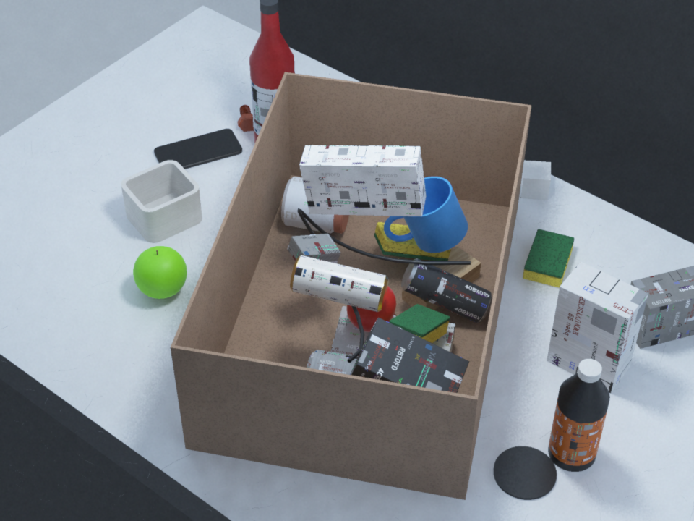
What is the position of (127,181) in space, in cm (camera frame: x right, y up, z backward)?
(-36.2, 12.9, -207.7)

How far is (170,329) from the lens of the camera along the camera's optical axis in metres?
1.940

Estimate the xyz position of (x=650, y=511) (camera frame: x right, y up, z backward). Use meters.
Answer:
(0.412, -0.341, -1.710)

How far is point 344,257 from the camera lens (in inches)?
80.59

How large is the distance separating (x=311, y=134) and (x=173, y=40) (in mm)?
508

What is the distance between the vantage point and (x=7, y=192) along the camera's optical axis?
216.1cm

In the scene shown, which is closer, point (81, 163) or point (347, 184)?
point (347, 184)

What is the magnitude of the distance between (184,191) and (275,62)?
0.264 metres

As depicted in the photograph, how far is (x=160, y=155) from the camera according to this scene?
2217mm

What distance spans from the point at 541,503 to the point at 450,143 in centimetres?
63.2

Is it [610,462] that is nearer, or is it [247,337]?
[610,462]

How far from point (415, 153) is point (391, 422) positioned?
41.9 centimetres

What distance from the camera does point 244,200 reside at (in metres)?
1.883

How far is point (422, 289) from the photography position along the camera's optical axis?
6.225 ft

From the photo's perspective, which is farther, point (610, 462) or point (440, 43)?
point (440, 43)

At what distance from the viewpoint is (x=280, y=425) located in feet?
5.554

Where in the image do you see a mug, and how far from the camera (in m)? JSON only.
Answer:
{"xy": [436, 223], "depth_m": 1.895}

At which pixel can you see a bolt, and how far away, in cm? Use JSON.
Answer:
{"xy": [246, 119], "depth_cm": 225.4}

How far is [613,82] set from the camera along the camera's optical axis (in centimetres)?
224.4
